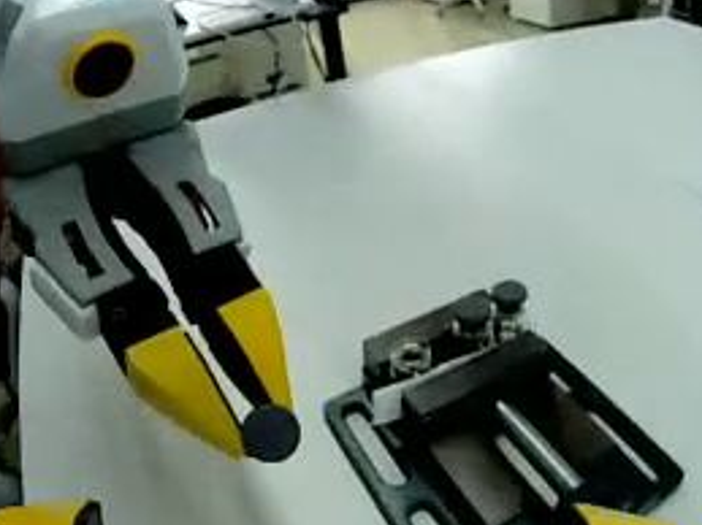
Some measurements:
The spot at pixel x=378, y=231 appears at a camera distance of 45.9 centimetres.
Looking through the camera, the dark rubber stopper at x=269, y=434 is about 17.4 centimetres away.
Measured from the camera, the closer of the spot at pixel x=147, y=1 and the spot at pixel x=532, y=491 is the spot at pixel x=147, y=1.
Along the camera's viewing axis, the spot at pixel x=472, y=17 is 374.6 centimetres out.
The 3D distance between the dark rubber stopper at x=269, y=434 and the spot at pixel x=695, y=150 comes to 54.2 centimetres.
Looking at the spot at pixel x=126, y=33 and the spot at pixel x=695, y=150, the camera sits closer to the spot at pixel x=126, y=33.
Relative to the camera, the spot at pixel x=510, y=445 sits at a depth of 25.8 centimetres.
